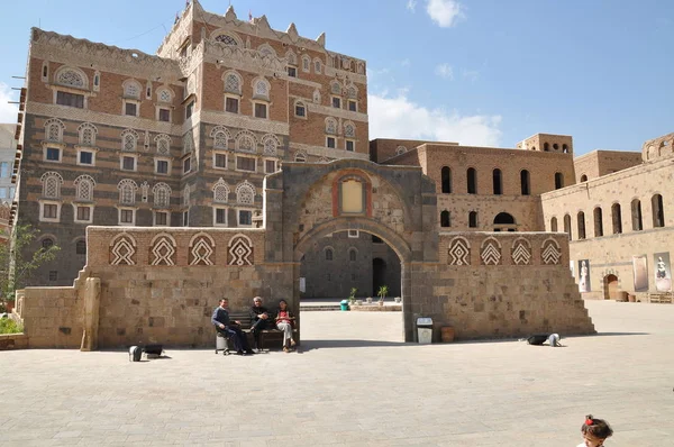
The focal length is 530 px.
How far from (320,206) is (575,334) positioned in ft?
28.5

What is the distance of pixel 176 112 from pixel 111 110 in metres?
4.35

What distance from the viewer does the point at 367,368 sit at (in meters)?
10.6

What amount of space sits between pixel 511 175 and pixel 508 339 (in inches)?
1160

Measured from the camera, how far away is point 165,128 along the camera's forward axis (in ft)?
122

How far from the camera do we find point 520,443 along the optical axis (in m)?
5.83

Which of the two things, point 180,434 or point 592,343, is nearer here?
point 180,434

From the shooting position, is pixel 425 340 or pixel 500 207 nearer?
pixel 425 340

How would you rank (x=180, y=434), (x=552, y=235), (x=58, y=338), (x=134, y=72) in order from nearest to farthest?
(x=180, y=434)
(x=58, y=338)
(x=552, y=235)
(x=134, y=72)

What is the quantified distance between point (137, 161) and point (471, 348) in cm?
2887

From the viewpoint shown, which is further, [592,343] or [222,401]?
[592,343]

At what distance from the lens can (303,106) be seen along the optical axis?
4331 cm

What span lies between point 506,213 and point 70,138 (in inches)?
1283

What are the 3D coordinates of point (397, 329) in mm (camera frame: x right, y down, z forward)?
(2139, 3779, 18953)

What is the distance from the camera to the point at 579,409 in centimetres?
722

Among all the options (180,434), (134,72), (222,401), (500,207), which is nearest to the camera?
(180,434)

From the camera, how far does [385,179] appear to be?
1551 centimetres

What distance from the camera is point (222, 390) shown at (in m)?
8.52

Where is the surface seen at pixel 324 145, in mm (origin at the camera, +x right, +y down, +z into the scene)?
(-1055, -6378, 43500)

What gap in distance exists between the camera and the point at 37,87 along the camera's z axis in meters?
32.7

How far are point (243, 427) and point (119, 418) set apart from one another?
5.50 ft

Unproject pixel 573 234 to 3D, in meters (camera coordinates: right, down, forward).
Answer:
(17.04, 0.77, 38.38)

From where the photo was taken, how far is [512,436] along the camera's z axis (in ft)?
20.0
